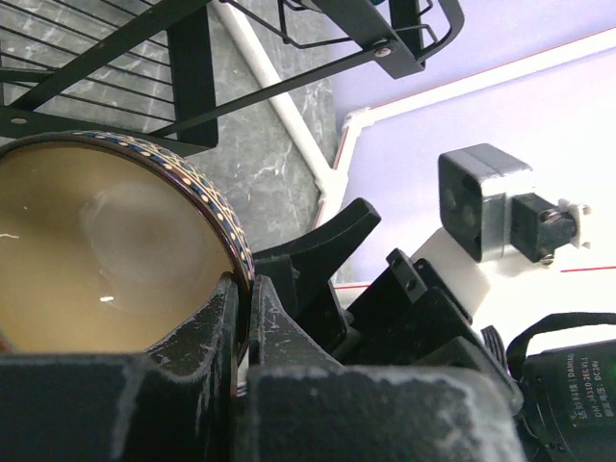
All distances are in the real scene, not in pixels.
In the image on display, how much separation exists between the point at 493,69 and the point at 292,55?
299mm

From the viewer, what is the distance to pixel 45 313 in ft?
0.499

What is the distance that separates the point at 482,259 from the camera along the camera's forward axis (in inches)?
7.26

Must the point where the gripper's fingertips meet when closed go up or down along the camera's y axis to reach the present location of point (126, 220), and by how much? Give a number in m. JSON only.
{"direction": "up", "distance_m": 0.022}

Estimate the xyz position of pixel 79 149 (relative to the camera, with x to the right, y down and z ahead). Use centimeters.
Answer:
(-7.2, -2.6, 12.5)

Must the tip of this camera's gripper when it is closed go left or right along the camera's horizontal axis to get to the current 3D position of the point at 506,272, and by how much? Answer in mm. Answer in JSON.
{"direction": "right", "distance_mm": 103}

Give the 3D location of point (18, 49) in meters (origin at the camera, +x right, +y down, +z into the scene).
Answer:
(-0.208, -0.131, 0.277)

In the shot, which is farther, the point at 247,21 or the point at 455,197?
the point at 247,21

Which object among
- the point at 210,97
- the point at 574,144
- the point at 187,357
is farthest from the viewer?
the point at 574,144

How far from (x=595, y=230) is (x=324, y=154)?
20.96 inches

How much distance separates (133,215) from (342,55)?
0.715 m

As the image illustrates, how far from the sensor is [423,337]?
0.174 m

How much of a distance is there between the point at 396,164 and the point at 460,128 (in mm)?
113

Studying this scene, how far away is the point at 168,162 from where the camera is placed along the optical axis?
12.5 cm

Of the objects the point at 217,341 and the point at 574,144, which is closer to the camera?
the point at 217,341

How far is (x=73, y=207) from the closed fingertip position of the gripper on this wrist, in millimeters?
73

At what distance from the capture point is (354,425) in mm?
31

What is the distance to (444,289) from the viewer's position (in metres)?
0.193

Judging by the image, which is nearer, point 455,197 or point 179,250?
point 179,250

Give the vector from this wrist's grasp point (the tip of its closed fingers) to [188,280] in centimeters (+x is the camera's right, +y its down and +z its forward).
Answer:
(-2.7, 0.2, 1.5)

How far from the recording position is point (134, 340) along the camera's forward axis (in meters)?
0.164

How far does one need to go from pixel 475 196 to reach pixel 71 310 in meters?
0.169

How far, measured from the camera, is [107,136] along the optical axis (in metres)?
0.121

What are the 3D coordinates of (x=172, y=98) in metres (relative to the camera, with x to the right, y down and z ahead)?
(-0.134, -0.131, 0.400)

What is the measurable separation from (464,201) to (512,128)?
0.519 m

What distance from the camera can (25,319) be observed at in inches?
5.81

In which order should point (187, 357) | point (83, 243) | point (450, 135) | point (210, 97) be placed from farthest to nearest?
point (450, 135), point (210, 97), point (83, 243), point (187, 357)
